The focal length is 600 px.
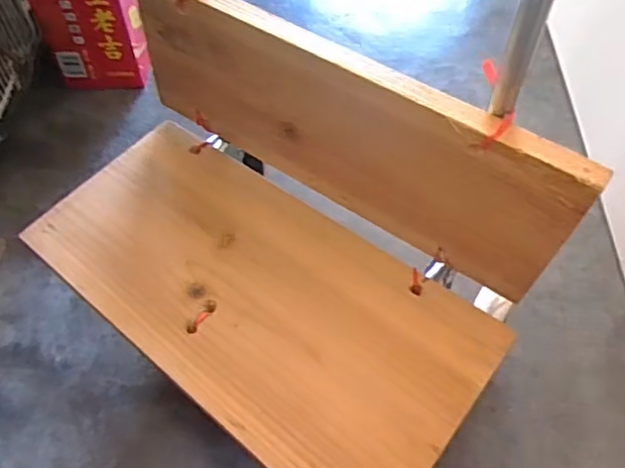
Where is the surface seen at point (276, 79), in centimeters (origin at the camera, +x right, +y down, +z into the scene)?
(-2.5, -10.8, 41.5)

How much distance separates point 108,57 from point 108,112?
9.9 cm

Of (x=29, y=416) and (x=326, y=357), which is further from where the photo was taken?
(x=29, y=416)

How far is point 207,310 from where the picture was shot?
43.7 centimetres

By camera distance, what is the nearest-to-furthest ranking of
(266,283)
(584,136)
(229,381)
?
(229,381) < (266,283) < (584,136)

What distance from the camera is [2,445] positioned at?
0.60 m

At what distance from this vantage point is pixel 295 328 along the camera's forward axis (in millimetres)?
428

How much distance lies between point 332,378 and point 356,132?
0.17 metres

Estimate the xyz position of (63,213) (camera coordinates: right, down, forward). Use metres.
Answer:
(-0.207, -0.017, 0.491)

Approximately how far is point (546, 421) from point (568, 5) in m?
0.56

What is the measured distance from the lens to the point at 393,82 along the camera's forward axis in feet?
1.20

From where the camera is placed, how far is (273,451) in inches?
14.76

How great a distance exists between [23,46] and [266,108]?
0.45m

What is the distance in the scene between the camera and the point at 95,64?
84.2 cm

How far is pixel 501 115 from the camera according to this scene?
354 millimetres

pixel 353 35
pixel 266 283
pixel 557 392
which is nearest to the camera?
pixel 266 283

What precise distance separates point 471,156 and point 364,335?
0.14m

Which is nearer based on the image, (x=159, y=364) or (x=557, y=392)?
(x=159, y=364)

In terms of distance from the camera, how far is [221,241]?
0.47 metres

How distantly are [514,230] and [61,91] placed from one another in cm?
71.1

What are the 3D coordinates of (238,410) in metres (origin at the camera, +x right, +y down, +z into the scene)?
(-0.048, 0.113, 0.392)

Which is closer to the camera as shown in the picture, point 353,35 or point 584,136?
point 584,136

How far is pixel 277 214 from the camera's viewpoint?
1.570 feet
